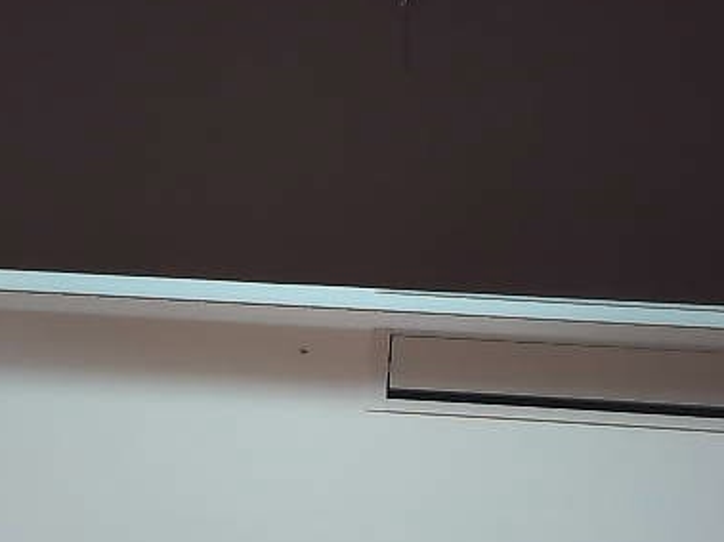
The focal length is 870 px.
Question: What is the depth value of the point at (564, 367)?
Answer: 57.2 cm

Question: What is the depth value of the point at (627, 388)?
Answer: 54.5 cm

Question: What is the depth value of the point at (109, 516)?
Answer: 40.7 cm

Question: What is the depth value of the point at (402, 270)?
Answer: 62.4 cm

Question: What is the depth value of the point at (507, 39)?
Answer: 56.4 cm

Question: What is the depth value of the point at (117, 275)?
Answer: 68.8 cm

